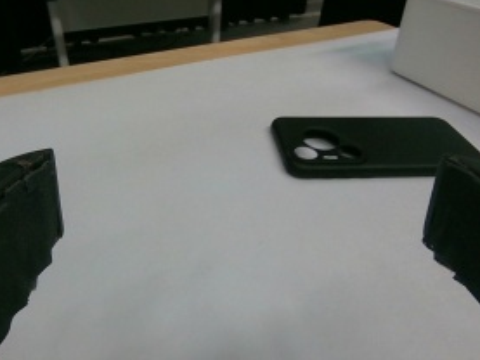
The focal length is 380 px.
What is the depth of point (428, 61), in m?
0.40
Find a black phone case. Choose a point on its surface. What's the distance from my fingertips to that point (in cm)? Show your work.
Where the fingertips would meet: pixel (240, 177), depth ≈ 11.4 cm
Black phone case: pixel (375, 146), depth ≈ 30.5 cm
Ahead = object depth − fingertip depth = 30.5 − 11.4 = 19.1 cm
Right of the fingertips ≈ 12.6 cm
Down from the fingertips ≈ -1.3 cm
Straight-line distance = √(ahead² + right² + down²) = √(19.1² + 12.6² + (-1.3)²) = 22.9 cm
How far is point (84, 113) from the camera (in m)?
0.35
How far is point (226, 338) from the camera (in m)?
0.18
